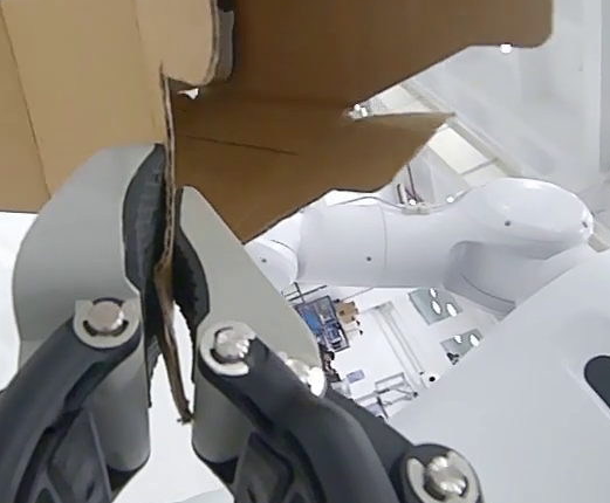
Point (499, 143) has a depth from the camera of 663.9 cm.
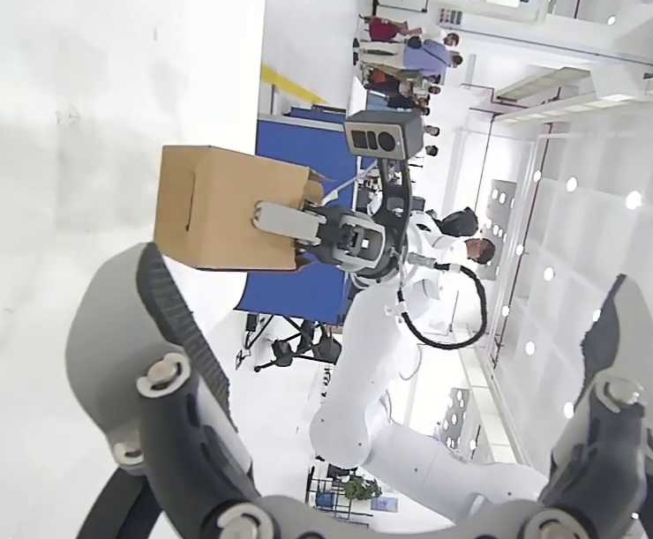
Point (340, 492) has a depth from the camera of 631.6 cm.
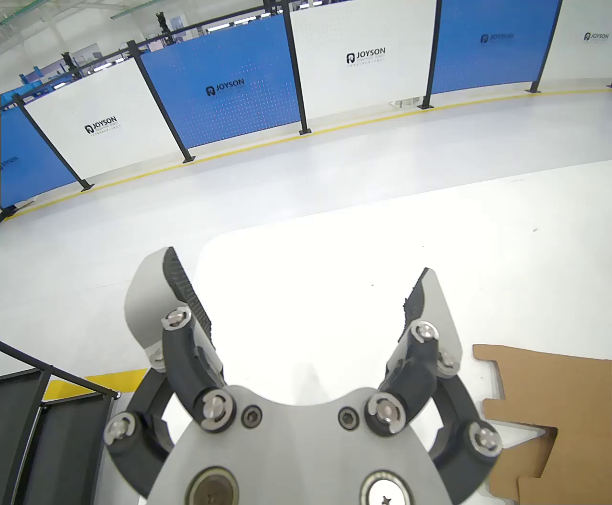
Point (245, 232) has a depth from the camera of 45.5 cm.
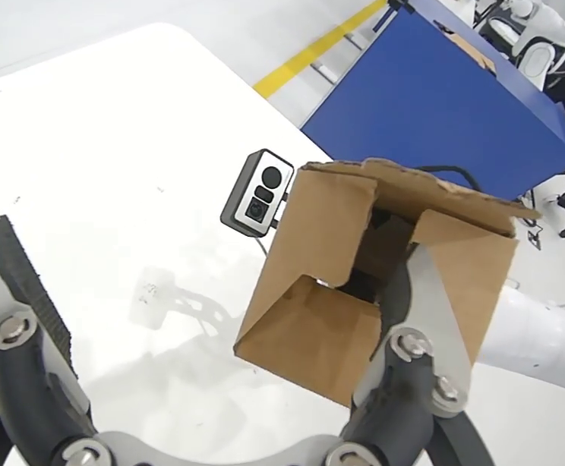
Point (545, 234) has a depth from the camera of 279.1 cm.
